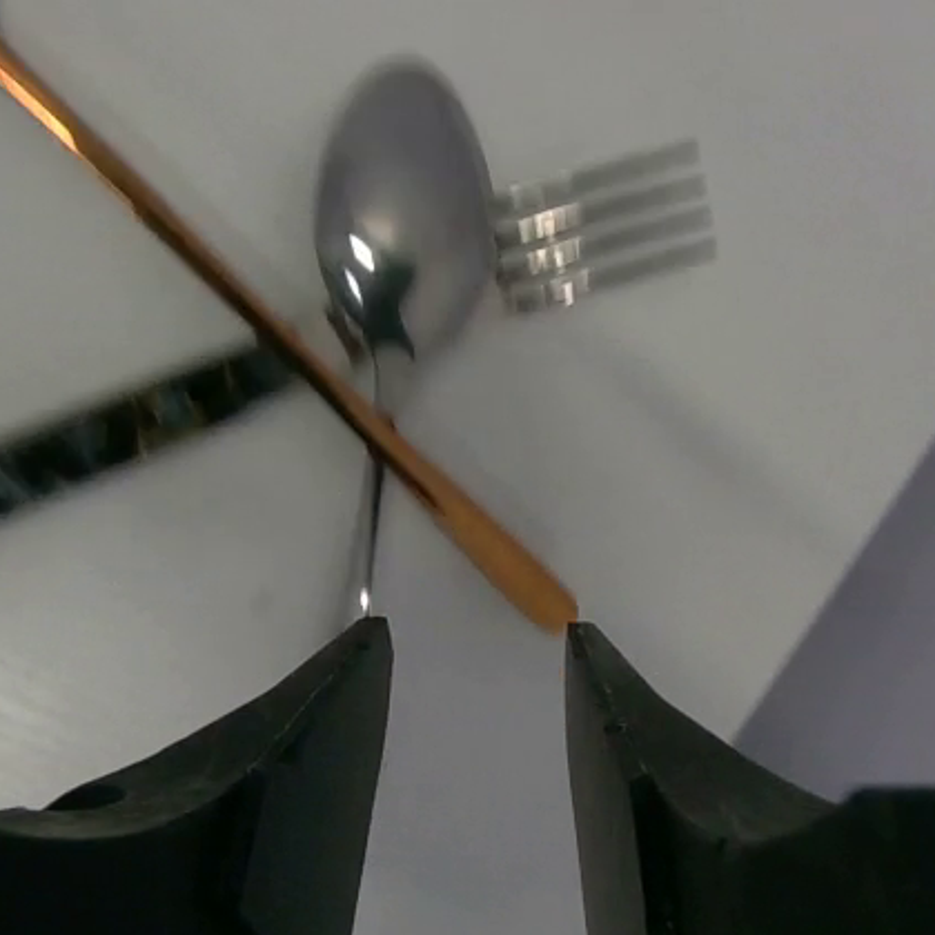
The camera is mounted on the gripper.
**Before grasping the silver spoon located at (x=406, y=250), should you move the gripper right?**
no

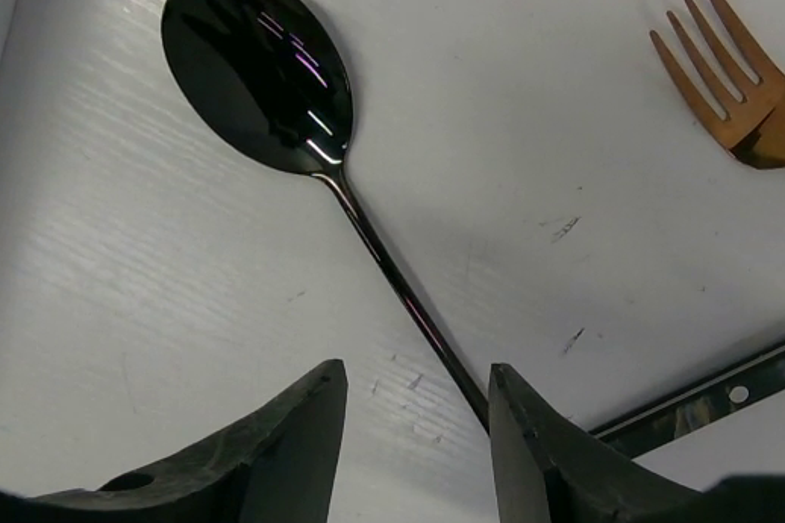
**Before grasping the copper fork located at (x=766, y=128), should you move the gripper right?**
yes

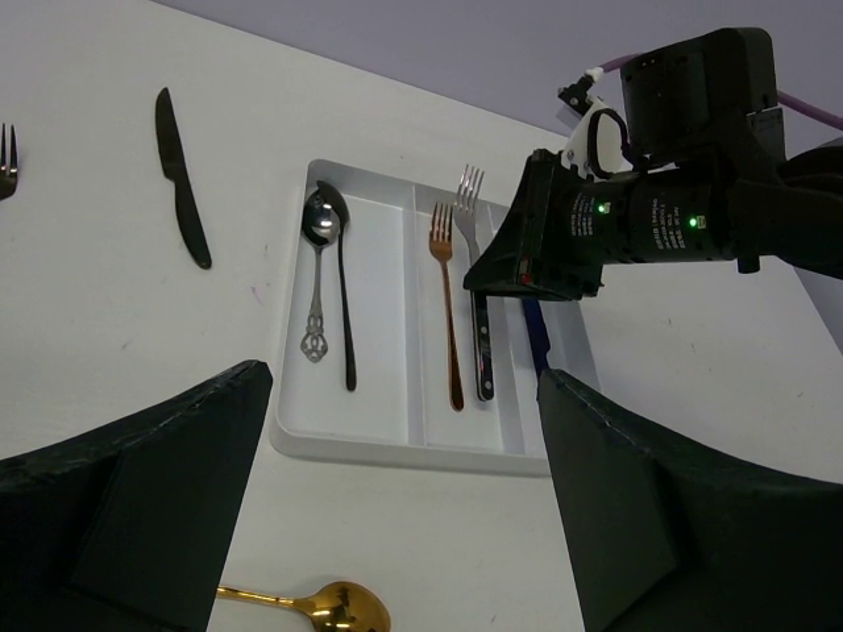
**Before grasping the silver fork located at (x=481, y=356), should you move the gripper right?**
yes

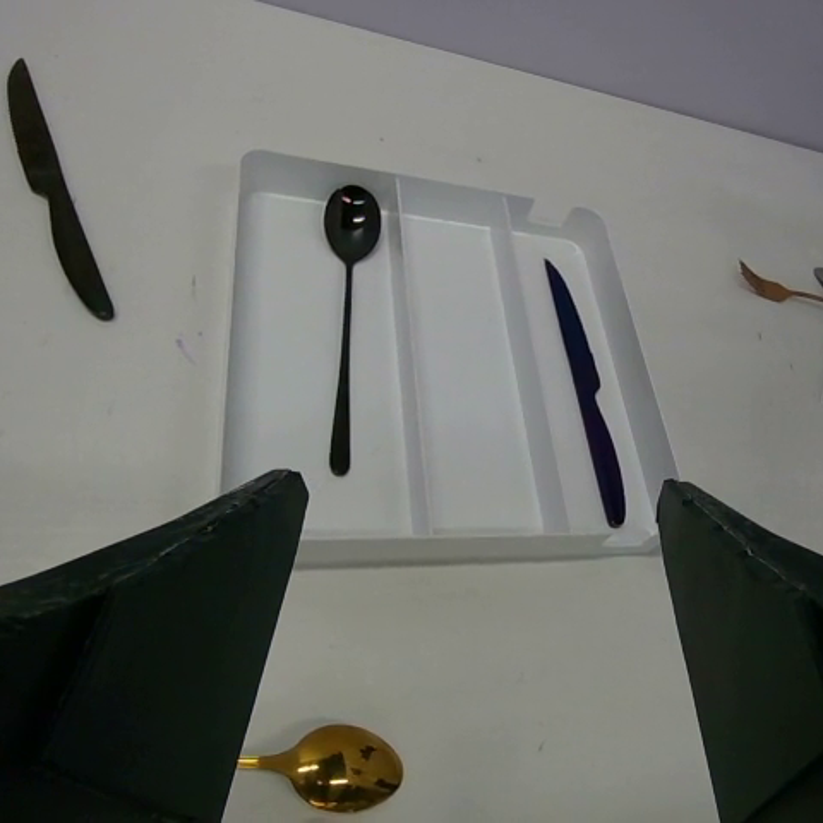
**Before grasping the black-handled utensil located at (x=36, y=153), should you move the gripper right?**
no

